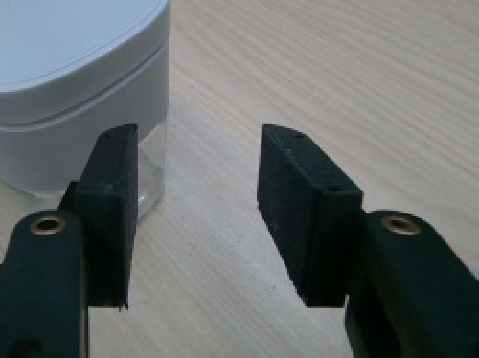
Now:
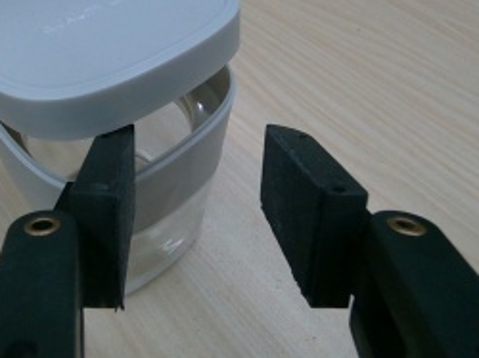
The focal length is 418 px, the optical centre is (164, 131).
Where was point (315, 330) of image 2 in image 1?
[274, 280]
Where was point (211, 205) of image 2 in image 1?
[175, 169]
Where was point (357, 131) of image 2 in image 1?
[319, 93]
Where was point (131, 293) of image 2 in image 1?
hidden
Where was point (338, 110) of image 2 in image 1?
[300, 74]
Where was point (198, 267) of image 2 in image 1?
[161, 226]
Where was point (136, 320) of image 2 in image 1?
hidden
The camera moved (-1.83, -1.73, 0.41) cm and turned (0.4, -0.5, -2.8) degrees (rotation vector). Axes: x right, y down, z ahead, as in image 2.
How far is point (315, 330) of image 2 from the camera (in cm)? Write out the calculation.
Match in image 1: (274, 280)
Lens distortion: small
Without the rotation = (274, 280) rotated by (-0.4, 0.5, 2.8) degrees = (271, 289)
Parallax in x = 271 - 315 = -44 px
Pixels from centre = 271 - 164 = 107 px
Depth = (focal length × move right - pixels from centre × move ahead) / parallax = (418 × (-1.83) - 107 × 0.41) / (-44) = (-764.94 - 43.87) / (-44) = -808.81 / (-44) = 18.4 cm
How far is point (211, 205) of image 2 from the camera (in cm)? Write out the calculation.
Match in image 1: (175, 169)
Lens distortion: small
Without the rotation = (175, 169) rotated by (-0.4, 0.5, 2.8) degrees = (177, 173)
Parallax in x = 177 - 211 = -34 px
Pixels from centre = 177 - 164 = 13 px
Depth = (focal length × move right - pixels from centre × move ahead) / parallax = (418 × (-1.83) - 13 × 0.41) / (-34) = (-764.94 - 5.33) / (-34) = -770.27 / (-34) = 22.7 cm
